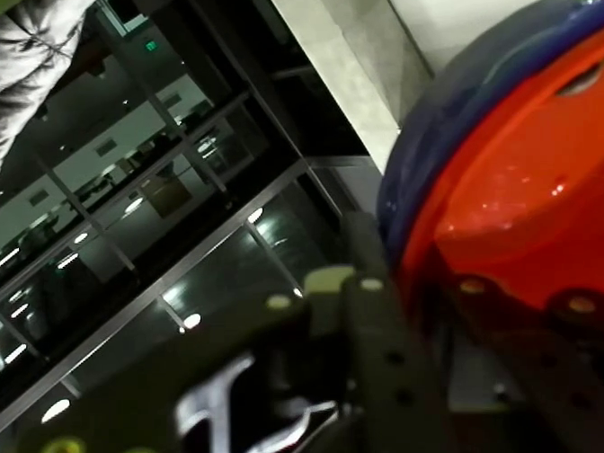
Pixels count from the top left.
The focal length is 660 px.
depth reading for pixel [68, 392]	4.7 meters
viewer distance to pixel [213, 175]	4.8 meters
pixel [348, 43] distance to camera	4.4 meters
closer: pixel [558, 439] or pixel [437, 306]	pixel [558, 439]
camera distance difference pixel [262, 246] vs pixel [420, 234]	5.0 meters
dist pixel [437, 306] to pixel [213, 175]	4.7 meters
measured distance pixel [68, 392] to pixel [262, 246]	1.7 meters
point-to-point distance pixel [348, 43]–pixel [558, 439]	4.5 meters
